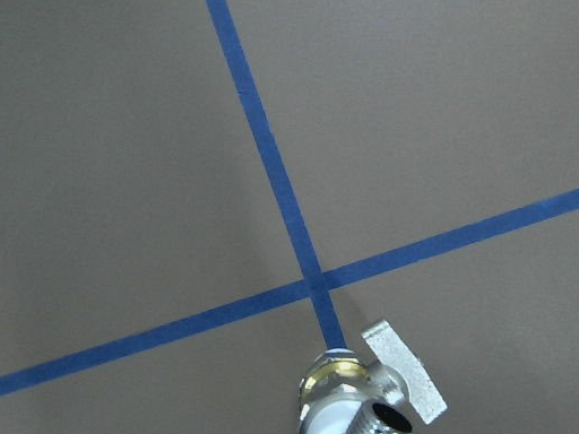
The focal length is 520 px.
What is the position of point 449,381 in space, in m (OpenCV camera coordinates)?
(0.083, 0.085, 0.267)

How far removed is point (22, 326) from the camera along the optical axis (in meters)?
0.284

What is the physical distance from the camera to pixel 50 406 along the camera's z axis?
0.932 ft

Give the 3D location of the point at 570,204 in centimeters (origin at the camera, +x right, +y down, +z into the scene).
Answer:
(14.2, -0.7, 26.0)

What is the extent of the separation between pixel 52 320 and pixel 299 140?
0.163 metres

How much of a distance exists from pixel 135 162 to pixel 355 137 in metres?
0.116

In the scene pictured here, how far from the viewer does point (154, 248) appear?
0.909 feet

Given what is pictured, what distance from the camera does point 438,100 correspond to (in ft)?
0.865

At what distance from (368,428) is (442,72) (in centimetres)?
18.0

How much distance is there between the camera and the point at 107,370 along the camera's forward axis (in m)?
0.281

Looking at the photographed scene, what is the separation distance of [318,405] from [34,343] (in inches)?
6.44

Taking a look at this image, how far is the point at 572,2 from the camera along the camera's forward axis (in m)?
0.257

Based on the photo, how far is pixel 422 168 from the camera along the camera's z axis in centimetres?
26.5

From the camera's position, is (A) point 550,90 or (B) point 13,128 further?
(B) point 13,128

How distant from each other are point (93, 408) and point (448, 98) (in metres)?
0.248

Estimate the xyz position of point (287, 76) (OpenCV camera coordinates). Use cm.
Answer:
(-0.1, -7.3, 26.9)

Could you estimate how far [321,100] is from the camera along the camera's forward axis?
0.880 ft

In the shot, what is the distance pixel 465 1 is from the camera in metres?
0.261

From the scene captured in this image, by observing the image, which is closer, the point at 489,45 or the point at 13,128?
the point at 489,45

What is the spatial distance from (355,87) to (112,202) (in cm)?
14.1
